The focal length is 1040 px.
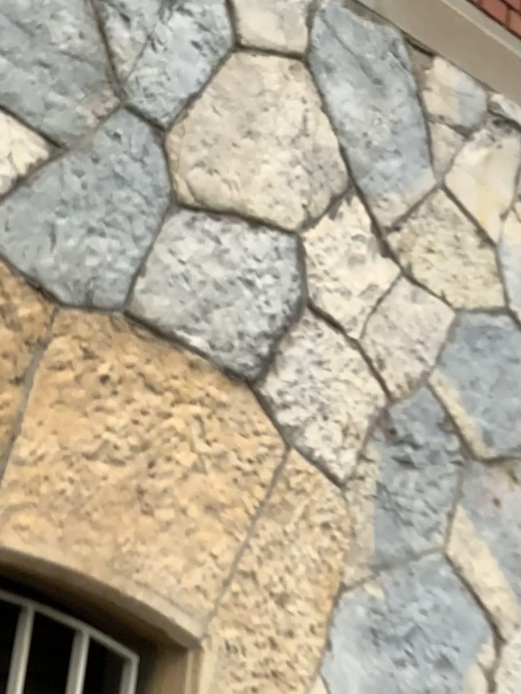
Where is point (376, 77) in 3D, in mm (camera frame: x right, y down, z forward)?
(253, -589, 2228)

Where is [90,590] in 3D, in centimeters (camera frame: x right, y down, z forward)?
(-27, 38, 171)

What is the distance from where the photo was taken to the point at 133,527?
1709 millimetres

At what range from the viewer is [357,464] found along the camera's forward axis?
2099 mm

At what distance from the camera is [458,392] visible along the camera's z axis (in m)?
2.40

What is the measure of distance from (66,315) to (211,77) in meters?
0.55

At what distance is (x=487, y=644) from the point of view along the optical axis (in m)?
2.39

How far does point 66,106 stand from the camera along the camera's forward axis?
1676 millimetres

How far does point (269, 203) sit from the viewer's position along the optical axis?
200 cm

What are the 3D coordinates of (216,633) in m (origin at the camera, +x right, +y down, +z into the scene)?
(-0.07, 0.48, 1.83)

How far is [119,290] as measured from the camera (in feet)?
5.71

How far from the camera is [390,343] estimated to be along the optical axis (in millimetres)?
2209

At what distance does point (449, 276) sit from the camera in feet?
7.86
